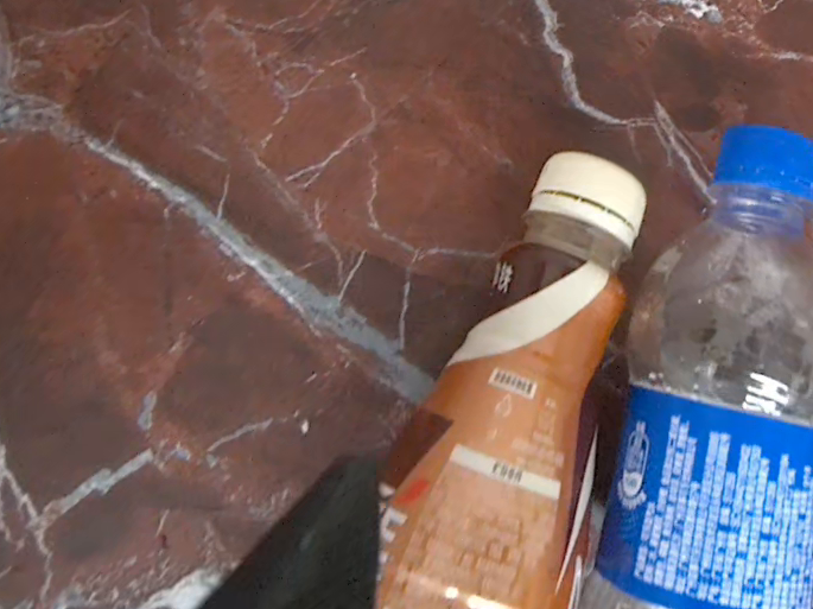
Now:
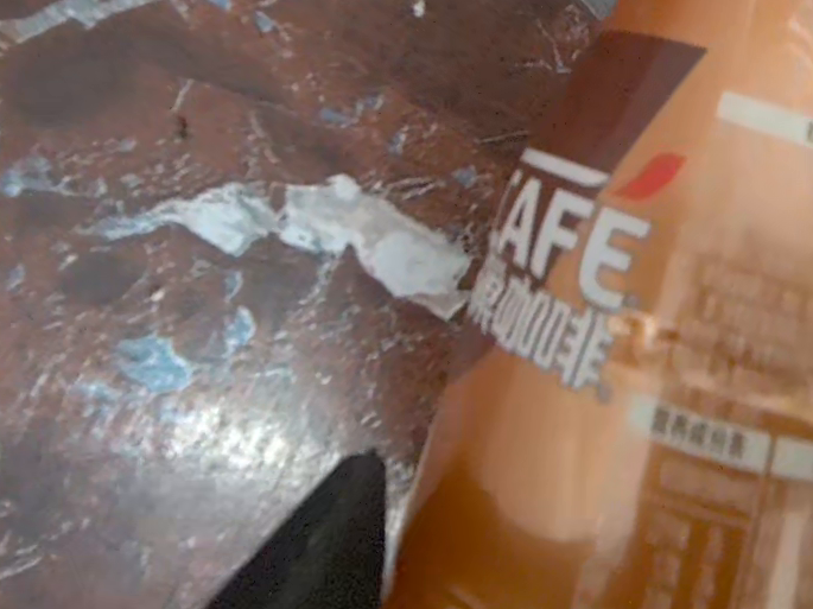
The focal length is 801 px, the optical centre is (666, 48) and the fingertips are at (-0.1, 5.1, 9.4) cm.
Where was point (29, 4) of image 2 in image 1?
[69, 486]
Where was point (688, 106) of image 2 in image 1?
[438, 453]
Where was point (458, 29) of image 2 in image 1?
[330, 434]
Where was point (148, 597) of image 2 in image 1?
out of view
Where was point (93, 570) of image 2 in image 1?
out of view
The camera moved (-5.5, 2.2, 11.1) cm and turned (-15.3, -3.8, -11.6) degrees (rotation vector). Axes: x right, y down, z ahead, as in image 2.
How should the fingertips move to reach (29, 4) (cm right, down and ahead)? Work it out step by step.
Match in image 1: (69, 486)
Lens distortion: small, but non-square pixels can throw off triangulation
Depth ≈ 12.0 cm
Right of the camera = (x - centre x) · depth / focal length = (29 - 666) · 12.0 / 801 = -9.5 cm
Down from the camera = (y - centre y) · depth / focal length = (4 - 48) · 12.0 / 801 = -0.7 cm
Offset = (right, down, depth) - fingertips = (-9.5, -0.7, 12.0) - (-0.1, 5.1, 9.4) = (-9.4, -5.8, 2.6) cm
Would the fingertips close on that exact spot? no
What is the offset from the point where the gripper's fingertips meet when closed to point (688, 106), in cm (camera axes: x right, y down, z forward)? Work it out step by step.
Match in image 1: (438, 453)
Lens distortion: small
With the camera's turn undone = (438, 453) rotated by (15.3, 3.8, 11.6) degrees = (462, 166)
Parallax in x = 462 - 688 = -226 px
Pixels from centre = 462 - 666 = -204 px
Depth = (focal length · move right - pixels from centre · move ahead) / parallax = (801 · (-5.5) - (-204) · 11.1) / (-226) = (-4405.5 - (-2264.4)) / (-226) = -2141.1 / (-226) = 9.5 cm
Right of the camera = (x - centre x) · depth / focal length = (688 - 666) · 9.5 / 801 = 0.3 cm
Down from the camera = (y - centre y) · depth / focal length = (106 - 48) · 9.5 / 801 = 0.7 cm
Offset = (right, down, depth) - fingertips = (0.3, 0.7, 9.5) - (-0.1, 5.1, 9.4) = (0.4, -4.4, 0.1) cm
Would the fingertips close on that exact spot? no
